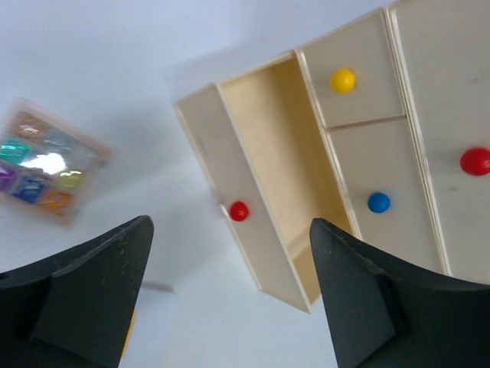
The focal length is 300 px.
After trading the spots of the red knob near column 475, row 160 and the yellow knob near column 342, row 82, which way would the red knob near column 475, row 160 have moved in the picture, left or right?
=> Left
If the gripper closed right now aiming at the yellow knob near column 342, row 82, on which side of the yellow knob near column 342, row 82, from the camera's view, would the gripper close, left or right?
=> Left
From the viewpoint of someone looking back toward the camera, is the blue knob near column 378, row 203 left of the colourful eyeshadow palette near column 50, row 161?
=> Yes
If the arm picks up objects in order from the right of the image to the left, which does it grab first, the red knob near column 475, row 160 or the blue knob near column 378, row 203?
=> The red knob
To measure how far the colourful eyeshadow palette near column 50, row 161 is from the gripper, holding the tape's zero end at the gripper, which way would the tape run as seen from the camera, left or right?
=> Left
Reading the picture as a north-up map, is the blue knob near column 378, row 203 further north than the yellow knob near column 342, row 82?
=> No
